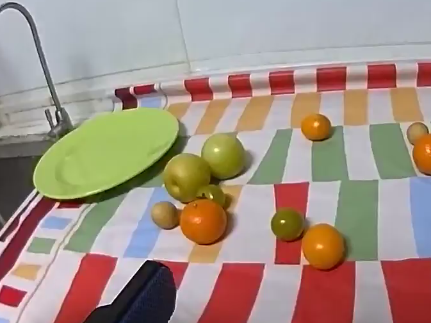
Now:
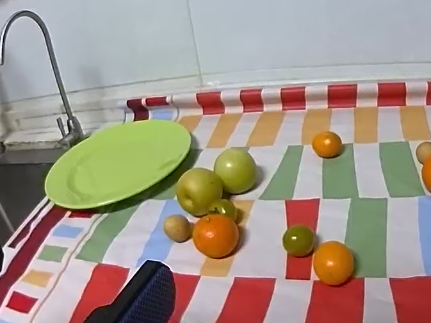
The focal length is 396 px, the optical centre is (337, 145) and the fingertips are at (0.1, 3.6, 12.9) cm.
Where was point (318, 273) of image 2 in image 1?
[308, 257]
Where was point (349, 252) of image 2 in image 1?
[339, 235]
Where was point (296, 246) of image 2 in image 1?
[285, 230]
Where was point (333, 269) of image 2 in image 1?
[323, 252]
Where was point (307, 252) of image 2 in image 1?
[297, 236]
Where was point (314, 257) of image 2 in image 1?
[304, 241]
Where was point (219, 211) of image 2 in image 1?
[207, 196]
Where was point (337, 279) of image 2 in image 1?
[327, 263]
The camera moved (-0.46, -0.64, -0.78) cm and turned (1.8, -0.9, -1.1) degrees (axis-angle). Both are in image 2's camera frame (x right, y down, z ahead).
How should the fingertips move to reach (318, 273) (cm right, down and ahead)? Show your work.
Same point in image 1: (308, 257)
Lens distortion: small
Without the rotation = (308, 257) rotated by (-1.8, 0.9, 1.1) degrees = (312, 270)
Shift in x = 312 - 318 = -6 px, too small to triangulate
Depth by eye ~ 30.0 cm
Right of the camera ~ -1.5 cm
Down from the camera ~ 10.1 cm
From the fingertips = (right, down, depth) - fingertips = (-1.5, 10.1, 30.0) - (0.1, 3.6, 12.9) = (-1.6, 6.5, 17.1) cm
Would closing now pinch that exact spot? no
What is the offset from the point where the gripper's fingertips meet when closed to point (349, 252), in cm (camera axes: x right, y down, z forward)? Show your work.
Same point in image 1: (339, 235)
Lens distortion: small
Without the rotation = (339, 235) rotated by (-1.8, 0.9, 1.1) degrees = (343, 248)
Shift in x = 343 - 349 = -6 px, too small to triangulate
Depth by eye ~ 30.5 cm
Right of the camera ~ 1.0 cm
Down from the camera ~ 8.4 cm
From the fingertips = (right, down, depth) - fingertips = (1.0, 8.4, 30.5) - (0.1, 3.6, 12.9) = (0.9, 4.8, 17.6) cm
Would closing now pinch that exact spot? no
